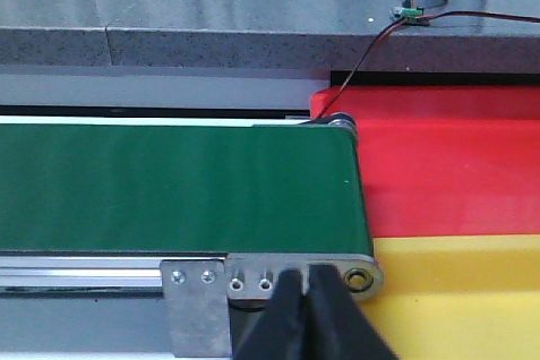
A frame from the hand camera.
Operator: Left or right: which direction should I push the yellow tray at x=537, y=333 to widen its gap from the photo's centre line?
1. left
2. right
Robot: 2. right
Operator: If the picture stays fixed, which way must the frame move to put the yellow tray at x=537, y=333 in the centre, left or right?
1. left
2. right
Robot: 2. right
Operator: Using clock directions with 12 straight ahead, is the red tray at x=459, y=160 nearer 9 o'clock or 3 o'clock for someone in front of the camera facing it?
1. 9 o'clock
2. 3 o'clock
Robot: 1. 9 o'clock
